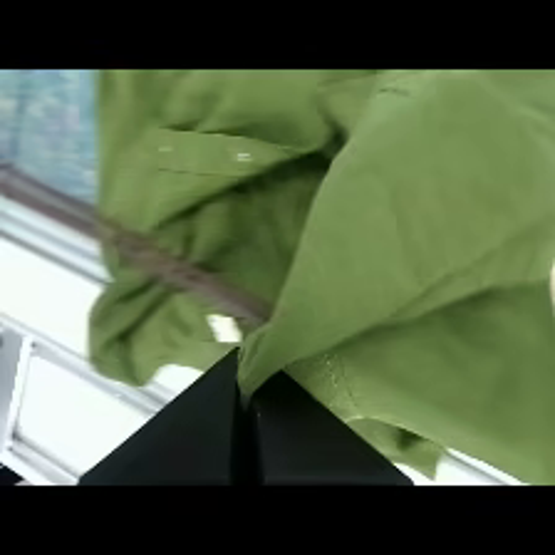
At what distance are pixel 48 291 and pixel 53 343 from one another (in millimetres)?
57

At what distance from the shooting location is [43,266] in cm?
60.2

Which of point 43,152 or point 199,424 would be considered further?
point 43,152

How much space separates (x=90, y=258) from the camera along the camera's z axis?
0.574m

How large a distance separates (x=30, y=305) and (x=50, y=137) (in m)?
0.181

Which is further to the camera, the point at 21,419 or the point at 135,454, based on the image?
the point at 21,419

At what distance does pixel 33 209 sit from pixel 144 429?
0.531 metres

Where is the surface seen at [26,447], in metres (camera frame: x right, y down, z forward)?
(-0.250, 0.163, 0.664)

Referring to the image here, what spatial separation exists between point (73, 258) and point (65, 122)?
13.3 cm

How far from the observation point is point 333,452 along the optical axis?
10.0 cm

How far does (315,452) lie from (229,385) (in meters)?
0.038

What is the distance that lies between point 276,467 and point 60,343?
55.2 centimetres

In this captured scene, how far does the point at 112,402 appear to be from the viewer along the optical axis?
1.963 feet

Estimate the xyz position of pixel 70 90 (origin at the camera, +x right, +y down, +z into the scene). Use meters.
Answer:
(-0.158, -0.202, 0.530)

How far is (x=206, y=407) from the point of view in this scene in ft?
0.402

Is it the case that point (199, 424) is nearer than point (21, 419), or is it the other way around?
point (199, 424)

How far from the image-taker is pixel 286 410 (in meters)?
0.118

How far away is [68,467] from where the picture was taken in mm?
644

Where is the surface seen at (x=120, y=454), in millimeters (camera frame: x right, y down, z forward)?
(-23, 28, 107)

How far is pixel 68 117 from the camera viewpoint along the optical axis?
539mm

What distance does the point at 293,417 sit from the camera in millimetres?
114
